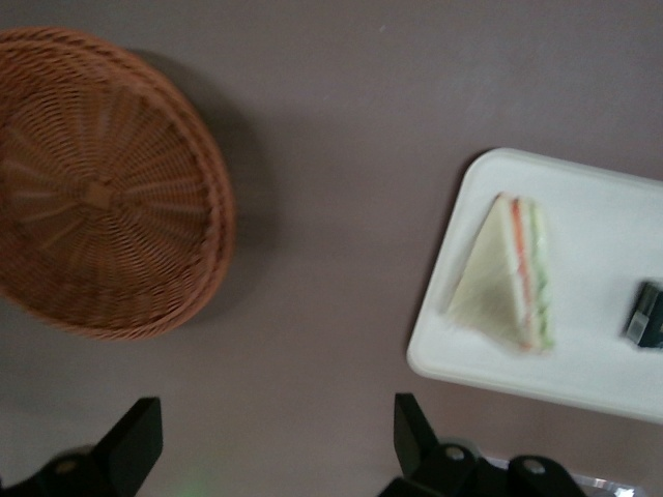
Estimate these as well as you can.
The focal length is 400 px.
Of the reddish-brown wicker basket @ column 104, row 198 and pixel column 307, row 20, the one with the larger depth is the reddish-brown wicker basket @ column 104, row 198.
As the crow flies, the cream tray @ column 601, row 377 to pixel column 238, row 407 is 0.446m.
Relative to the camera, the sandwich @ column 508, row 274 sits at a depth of 0.430m.
